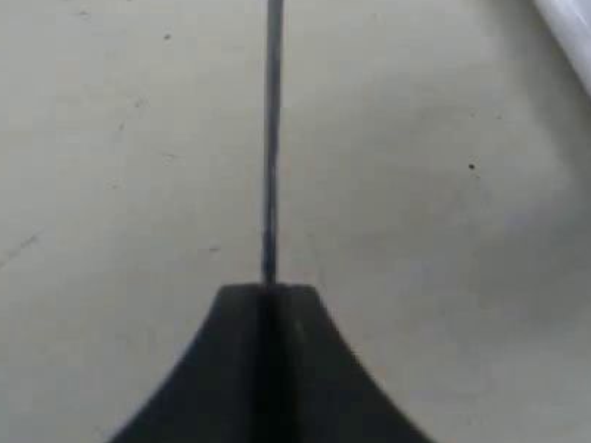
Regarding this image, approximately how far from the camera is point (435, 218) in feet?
0.881

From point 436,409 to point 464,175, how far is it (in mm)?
84

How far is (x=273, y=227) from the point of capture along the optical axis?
275 mm

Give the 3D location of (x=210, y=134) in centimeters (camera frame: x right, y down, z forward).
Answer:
(-3.5, -3.5, 29.4)

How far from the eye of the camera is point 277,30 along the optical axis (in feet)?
1.015

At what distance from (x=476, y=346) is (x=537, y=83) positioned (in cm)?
10.7

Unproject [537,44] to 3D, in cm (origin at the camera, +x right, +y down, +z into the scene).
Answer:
(9.7, -7.1, 29.1)

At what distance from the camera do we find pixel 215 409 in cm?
8.1

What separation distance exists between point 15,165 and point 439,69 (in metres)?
0.180

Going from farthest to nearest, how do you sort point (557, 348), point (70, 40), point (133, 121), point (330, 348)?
point (70, 40) > point (133, 121) > point (557, 348) > point (330, 348)

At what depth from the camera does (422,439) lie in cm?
8.0

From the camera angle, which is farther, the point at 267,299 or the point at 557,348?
the point at 557,348

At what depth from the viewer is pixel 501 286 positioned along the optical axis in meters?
0.257

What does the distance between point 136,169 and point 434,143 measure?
4.67 inches

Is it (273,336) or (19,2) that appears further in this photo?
(19,2)

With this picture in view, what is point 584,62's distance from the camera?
277 millimetres

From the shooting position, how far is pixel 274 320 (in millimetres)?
105

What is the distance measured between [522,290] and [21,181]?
7.80 inches

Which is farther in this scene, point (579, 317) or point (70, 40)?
point (70, 40)

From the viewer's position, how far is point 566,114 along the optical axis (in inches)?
10.95

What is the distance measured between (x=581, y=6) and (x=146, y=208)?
19.3cm

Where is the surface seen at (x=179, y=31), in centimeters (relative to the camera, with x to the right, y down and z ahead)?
(-5.2, -8.5, 31.6)

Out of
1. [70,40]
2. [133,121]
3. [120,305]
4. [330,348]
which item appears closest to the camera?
[330,348]
